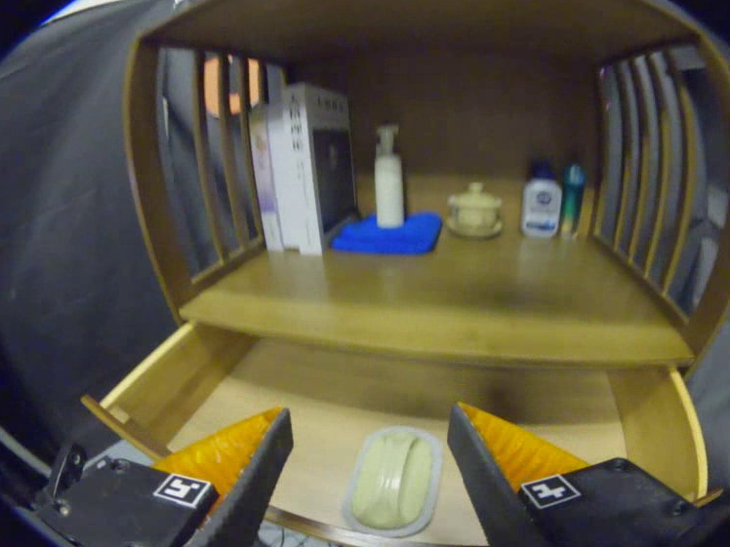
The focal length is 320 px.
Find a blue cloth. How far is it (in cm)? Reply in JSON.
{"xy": [410, 238], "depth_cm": 41.3}
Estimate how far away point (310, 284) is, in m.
0.345
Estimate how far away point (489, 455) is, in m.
0.093
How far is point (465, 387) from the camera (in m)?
0.332
